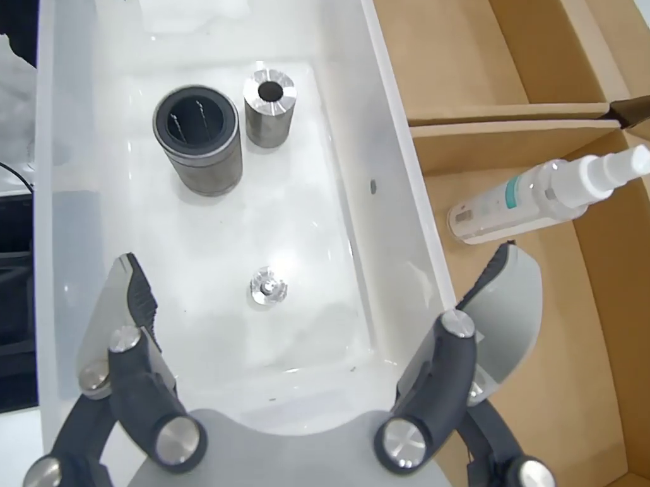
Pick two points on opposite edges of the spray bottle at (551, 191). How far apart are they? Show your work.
Actual size ≈ 3.7 cm
Edges: (542, 164), (561, 221)
Apparent size = √((561 − 542)² + (221 − 164)²) = 60 px
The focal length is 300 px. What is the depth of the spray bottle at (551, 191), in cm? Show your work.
Distance from the camera = focal length × actual size / apparent size = 300 × 3.7 / 60 = 18.5 cm
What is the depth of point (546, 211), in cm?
17.8
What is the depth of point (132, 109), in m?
0.249
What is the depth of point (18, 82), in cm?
79.2
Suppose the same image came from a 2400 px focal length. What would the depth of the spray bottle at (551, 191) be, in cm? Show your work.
Distance from the camera = focal length × actual size / apparent size = 2400 × 3.7 / 60 = 148.0 cm
